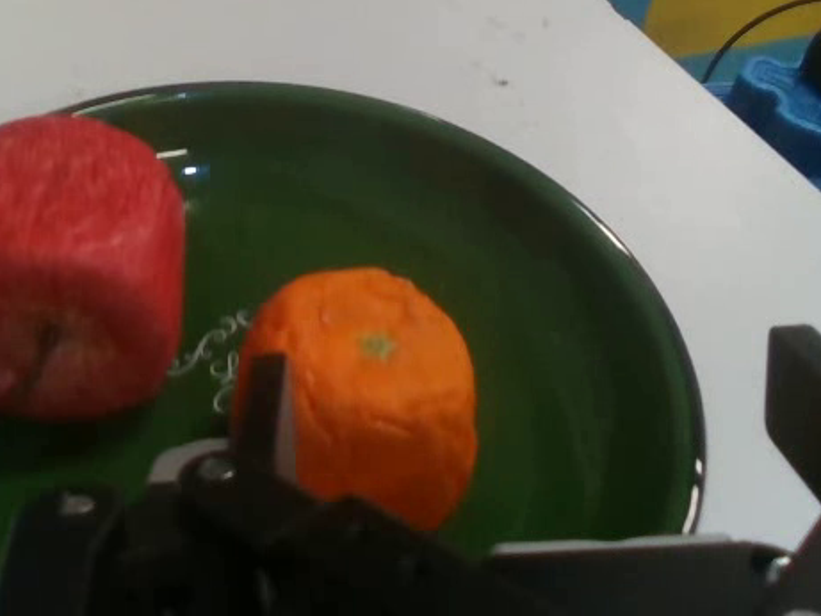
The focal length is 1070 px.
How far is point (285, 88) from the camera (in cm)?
36.3
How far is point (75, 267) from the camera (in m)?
0.245
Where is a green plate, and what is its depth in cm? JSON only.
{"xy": [298, 178], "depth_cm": 35.8}
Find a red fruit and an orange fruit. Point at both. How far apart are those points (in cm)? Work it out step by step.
Red fruit: at (45, 308), depth ≈ 25.2 cm
Orange fruit: at (382, 367), depth ≈ 24.6 cm
Gap across the image ≈ 7.9 cm
Depth gap = 25.2 - 24.6 = 0.6 cm
Straight-line distance = sqrt(gap across the image^2 + depth gap^2) = sqrt(7.9^2 + 0.6^2) = 7.9 cm
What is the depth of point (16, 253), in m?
0.244
